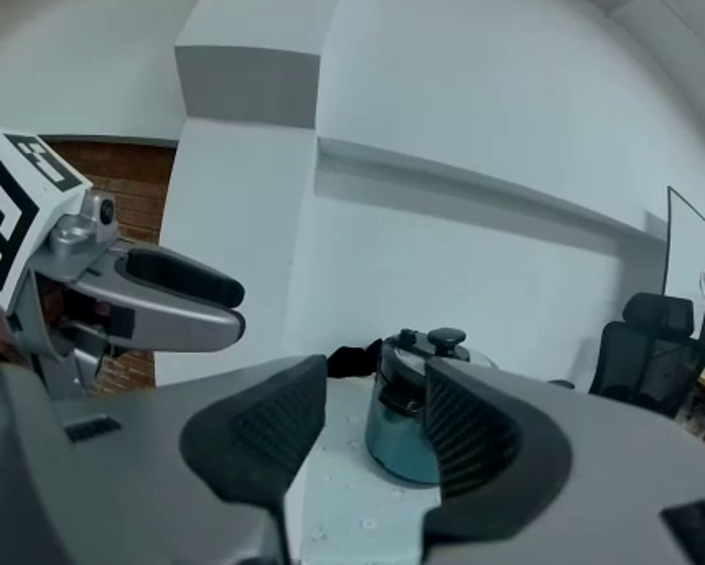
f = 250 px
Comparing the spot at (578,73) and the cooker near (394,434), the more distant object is the spot at (578,73).
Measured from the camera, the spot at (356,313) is 34.8 in away.
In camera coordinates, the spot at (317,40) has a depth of 16.4 in.
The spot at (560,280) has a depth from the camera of 37.2 in.
